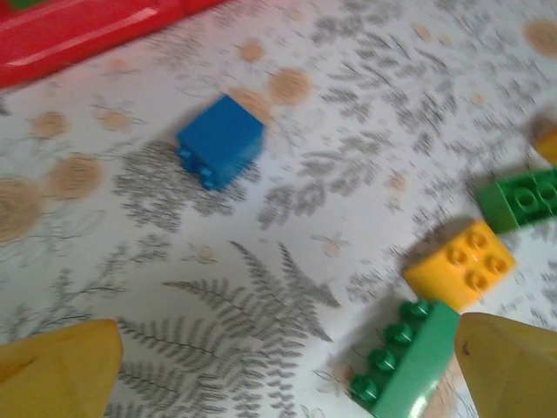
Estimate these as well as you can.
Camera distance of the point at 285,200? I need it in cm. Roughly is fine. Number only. 21
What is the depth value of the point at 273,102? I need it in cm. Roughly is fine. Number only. 23
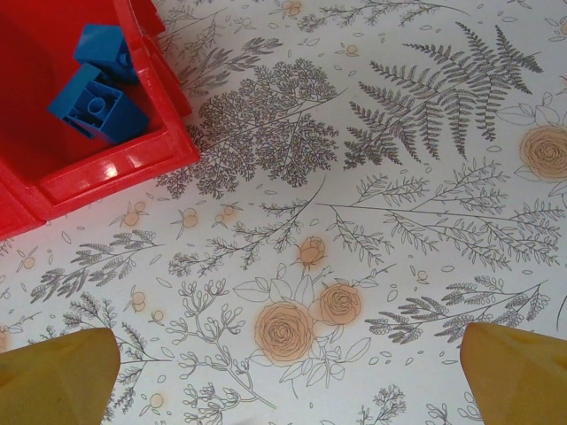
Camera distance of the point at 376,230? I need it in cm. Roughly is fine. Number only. 24
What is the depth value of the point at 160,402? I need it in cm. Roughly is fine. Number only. 23
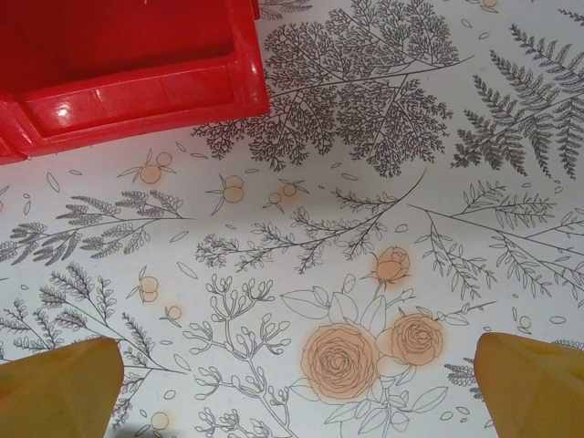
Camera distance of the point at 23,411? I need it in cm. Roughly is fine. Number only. 6
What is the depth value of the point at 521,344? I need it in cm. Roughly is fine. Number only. 8
